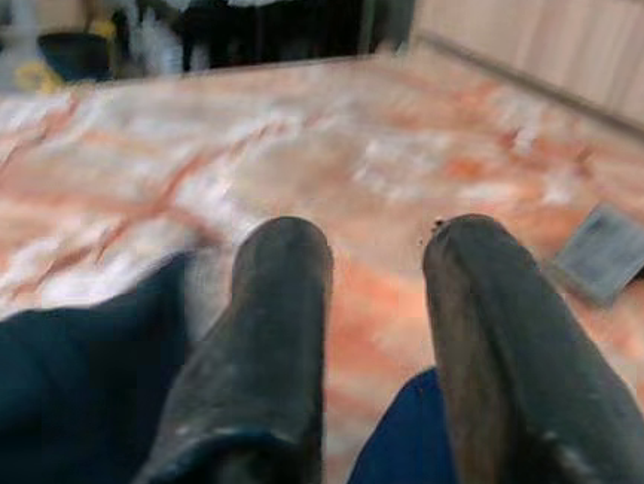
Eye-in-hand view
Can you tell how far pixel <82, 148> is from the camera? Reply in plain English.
About 55.3 cm from the camera.
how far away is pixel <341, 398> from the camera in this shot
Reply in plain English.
Roughly 32.9 cm.
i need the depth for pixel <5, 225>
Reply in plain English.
The camera is 43.8 cm from pixel <5, 225>.
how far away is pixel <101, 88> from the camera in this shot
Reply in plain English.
Roughly 67.9 cm from the viewpoint.
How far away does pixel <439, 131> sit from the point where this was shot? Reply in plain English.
66.1 cm from the camera.
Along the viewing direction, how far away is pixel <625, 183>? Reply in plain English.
I'd estimate 60.2 cm.
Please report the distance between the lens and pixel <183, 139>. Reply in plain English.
Its depth is about 58.3 cm.
